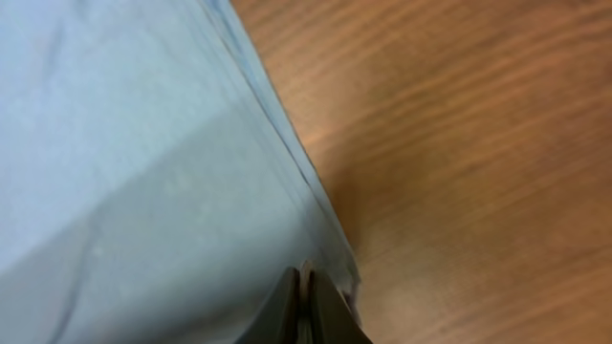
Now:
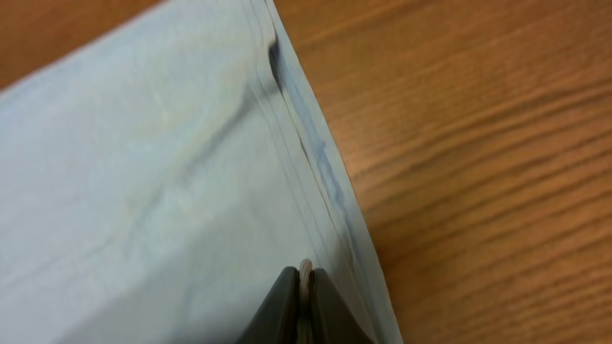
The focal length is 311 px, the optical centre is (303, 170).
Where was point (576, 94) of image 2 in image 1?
out of view
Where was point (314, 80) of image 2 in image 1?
out of view
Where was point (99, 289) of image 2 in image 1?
[34, 122]
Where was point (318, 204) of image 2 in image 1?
[202, 17]
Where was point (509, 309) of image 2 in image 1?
[354, 75]
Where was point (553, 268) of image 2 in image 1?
[384, 39]
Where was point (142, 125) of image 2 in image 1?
out of view
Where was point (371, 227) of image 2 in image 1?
[246, 29]
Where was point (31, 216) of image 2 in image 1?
out of view
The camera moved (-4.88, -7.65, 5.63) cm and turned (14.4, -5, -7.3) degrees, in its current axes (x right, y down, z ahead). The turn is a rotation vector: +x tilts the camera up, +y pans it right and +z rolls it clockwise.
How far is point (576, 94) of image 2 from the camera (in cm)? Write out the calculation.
In image 1: out of view, so can't triangulate
Depth by eye ≈ 16.8 cm
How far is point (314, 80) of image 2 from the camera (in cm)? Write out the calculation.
In image 1: out of view, so can't triangulate
Depth by eye ≈ 19.4 cm
